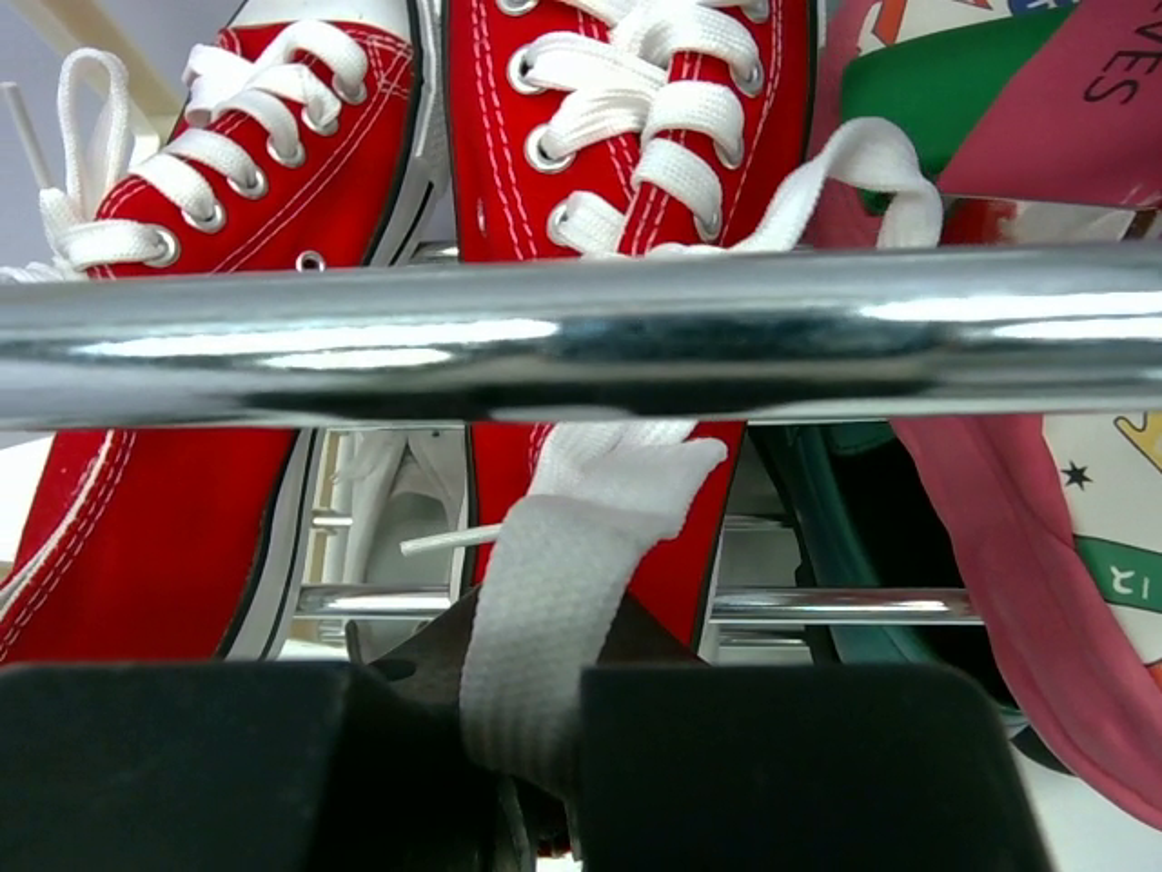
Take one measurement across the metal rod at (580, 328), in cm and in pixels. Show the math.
Actual size ≈ 1.6 cm
Opposite edges: (578, 260), (583, 418)
Apparent size = sqrt((583 - 578)^2 + (418 - 260)^2) = 158 px
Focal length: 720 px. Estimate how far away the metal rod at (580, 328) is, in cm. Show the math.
Depth = focal length * actual size / apparent size = 720 * 1.6 / 158 = 7.3 cm
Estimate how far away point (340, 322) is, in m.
0.072
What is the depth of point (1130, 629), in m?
0.145
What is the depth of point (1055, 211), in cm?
14.0
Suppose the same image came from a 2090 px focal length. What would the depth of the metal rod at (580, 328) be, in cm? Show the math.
Depth = focal length * actual size / apparent size = 2090 * 1.6 / 158 = 21.2 cm
